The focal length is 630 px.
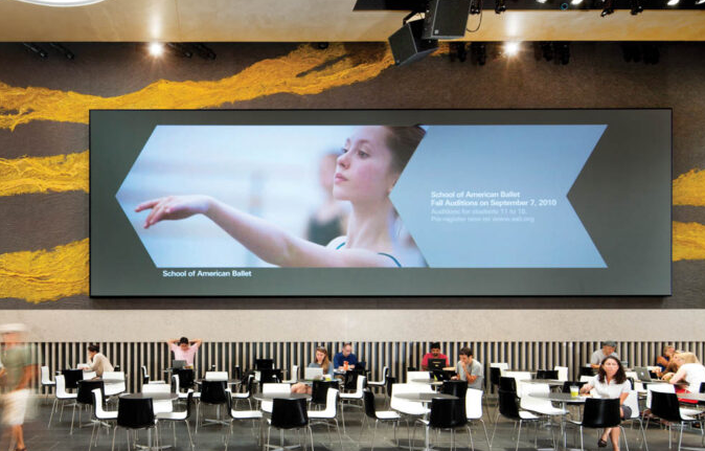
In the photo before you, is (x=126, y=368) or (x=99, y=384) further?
(x=126, y=368)

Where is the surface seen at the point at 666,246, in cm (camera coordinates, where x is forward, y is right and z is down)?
(1229, 586, 39)

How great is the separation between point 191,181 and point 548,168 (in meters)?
6.70

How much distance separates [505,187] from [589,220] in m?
1.68

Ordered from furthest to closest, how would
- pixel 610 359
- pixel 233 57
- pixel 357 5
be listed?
pixel 233 57 → pixel 357 5 → pixel 610 359

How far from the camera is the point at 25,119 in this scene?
37.6ft

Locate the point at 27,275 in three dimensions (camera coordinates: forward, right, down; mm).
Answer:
(11318, -6016, 930)

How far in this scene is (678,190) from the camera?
41.1ft

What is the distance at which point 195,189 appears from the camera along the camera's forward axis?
11.7 m

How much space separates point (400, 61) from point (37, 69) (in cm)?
686

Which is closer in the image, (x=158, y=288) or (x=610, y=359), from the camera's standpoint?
(x=610, y=359)

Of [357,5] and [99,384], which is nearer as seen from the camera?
[99,384]

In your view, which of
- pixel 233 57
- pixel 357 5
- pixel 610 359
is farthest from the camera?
pixel 233 57

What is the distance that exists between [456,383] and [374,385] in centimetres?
333

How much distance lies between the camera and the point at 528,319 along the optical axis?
12128 mm

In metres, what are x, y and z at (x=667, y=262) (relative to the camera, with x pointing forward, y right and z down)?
(12.29, 5.88, 0.69)

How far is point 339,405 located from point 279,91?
19.2 feet

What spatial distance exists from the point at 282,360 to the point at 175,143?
4.51 meters

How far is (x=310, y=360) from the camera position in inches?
463

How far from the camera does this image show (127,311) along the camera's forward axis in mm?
11445

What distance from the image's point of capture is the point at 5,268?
11298 mm

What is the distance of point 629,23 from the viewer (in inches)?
442

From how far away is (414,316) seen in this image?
11.9 m
